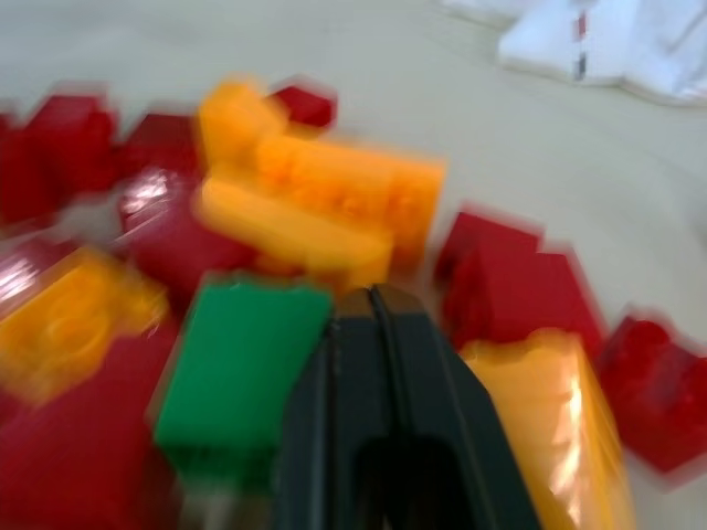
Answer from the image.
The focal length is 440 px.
Operator: Which is farther from the spot the photo was taken from, the spot at pixel (499,330) or the spot at pixel (674,62)? Return JSON.
Robot: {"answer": "spot at pixel (674,62)"}
Operator: What's the range from the camera to the spot at pixel (299,289), in inches? Return JSON.
Robot: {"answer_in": 3.9}
Operator: At which pixel can you see the green block, and how far away, in inches? Return JSON.
Robot: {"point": [239, 369], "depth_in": 3.3}
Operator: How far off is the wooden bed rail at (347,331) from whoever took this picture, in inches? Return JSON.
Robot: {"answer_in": null}
Operator: Does this frame include the yellow brick? Return JSON.
Robot: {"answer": true}
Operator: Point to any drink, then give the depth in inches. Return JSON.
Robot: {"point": null, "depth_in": null}
